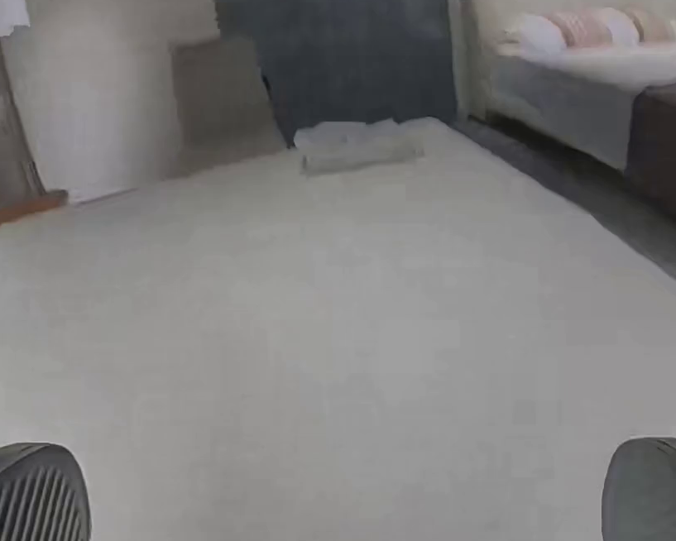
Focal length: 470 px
Query: Which sits closer to the camera, the spot at column 162, row 158 or the spot at column 217, row 380, in this frame?
Result: The spot at column 217, row 380.
Query: Which sits closer to the camera, the spot at column 80, row 437 or the spot at column 178, row 10, in this frame?
Result: The spot at column 80, row 437.
Query: How much distance lies between the spot at column 80, row 437 and the spot at column 178, row 10, point to point?
Result: 2.54 m.
